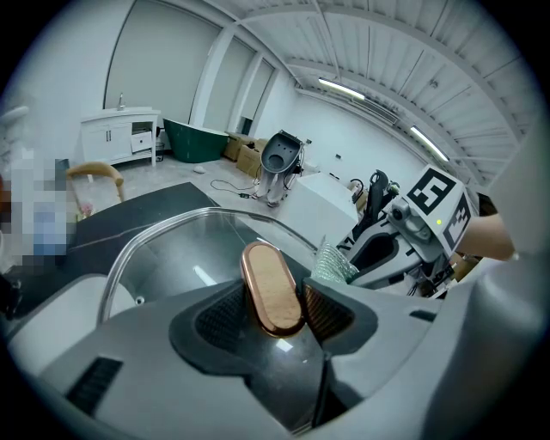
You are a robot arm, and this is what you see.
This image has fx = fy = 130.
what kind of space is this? A bright white indoor room with a metal-ribbed ceiling and strip lights.
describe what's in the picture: A gripper holds the wood-topped handle of a glass lid over a dark table, with a second marker-tagged gripper at right holding a greenish mesh cloth and a green tub and white cabinet behind.
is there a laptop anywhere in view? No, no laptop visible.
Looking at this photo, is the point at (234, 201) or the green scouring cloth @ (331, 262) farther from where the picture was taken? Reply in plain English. The point at (234, 201) is further away.
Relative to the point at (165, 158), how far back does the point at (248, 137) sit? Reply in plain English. My estimate is 0.93 m.
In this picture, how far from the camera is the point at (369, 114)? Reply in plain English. The point at (369, 114) sits about 2.64 m away.
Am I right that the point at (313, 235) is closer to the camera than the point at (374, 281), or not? no
